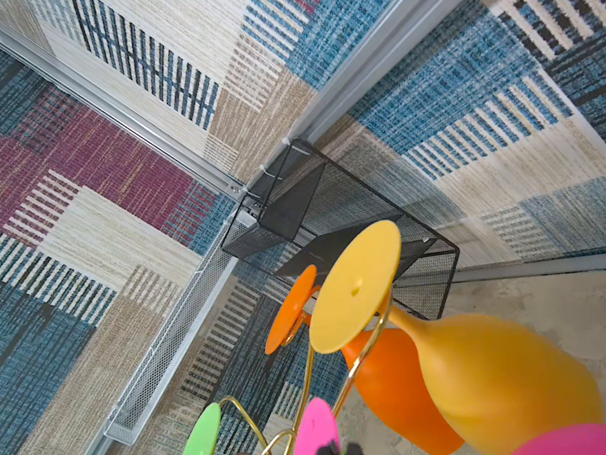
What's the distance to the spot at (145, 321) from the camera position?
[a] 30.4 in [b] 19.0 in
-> a
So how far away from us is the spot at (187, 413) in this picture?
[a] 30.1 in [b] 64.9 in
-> a
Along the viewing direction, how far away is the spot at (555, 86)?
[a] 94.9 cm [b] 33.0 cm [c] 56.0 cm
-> b
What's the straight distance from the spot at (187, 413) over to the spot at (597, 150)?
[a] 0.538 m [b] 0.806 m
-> b
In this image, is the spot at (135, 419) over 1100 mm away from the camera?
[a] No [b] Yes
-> a
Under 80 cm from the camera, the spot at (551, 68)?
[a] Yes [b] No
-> a
